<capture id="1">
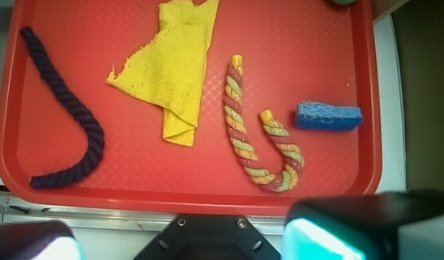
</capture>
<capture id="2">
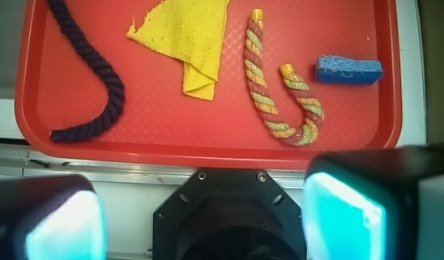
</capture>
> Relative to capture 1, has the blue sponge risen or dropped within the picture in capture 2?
risen
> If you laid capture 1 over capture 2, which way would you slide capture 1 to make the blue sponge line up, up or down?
up
